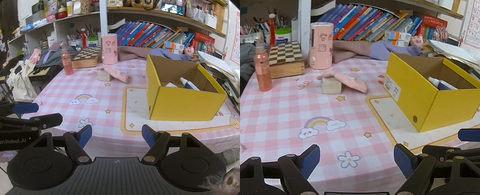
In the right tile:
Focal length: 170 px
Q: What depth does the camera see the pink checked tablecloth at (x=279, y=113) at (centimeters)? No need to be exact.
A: Looks like 37cm.
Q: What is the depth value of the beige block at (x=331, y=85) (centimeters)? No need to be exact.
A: Around 45cm.
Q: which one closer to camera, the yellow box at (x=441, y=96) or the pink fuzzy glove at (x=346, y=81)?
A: The yellow box, it seems.
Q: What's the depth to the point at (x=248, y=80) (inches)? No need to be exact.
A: I'd say 19in.
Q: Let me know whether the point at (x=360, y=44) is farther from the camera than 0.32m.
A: Yes.
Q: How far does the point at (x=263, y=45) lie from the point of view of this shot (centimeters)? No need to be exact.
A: Estimated at 38cm.
